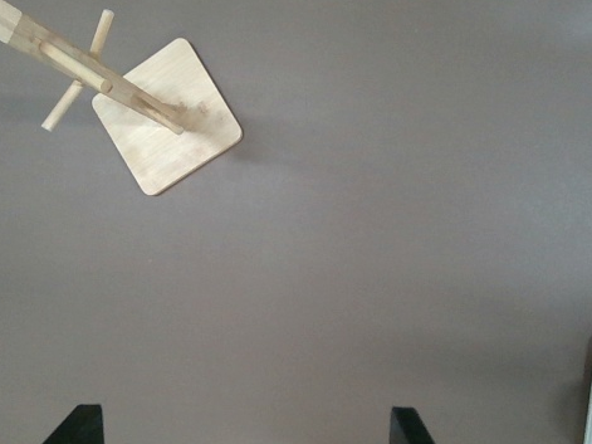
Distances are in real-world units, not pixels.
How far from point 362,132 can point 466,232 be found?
7.40 inches

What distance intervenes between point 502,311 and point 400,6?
16.38 inches

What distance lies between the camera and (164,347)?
677 mm

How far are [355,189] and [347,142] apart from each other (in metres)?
0.062

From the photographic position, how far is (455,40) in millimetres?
642

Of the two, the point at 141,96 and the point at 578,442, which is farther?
the point at 578,442

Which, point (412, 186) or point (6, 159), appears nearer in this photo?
point (412, 186)

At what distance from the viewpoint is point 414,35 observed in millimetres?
647

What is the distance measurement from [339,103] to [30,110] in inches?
17.41

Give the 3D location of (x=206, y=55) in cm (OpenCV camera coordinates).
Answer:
(-12.2, -22.5, 67.1)

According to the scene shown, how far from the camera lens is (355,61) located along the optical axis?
654mm

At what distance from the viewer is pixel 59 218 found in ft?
2.265

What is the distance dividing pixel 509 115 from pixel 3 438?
33.62 inches

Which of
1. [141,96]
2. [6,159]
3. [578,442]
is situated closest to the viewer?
[141,96]

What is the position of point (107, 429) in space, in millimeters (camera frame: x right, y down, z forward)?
(-276, 304, 684)

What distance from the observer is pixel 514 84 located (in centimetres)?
63.6

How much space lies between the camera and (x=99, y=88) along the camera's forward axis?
33.6 centimetres

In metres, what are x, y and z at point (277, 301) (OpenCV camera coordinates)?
(-0.026, 0.109, 0.663)

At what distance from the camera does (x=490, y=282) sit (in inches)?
25.17

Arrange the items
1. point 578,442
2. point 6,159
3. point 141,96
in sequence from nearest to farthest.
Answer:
point 141,96
point 578,442
point 6,159

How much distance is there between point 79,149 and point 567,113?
2.143 feet

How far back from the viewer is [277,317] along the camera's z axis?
2.175ft
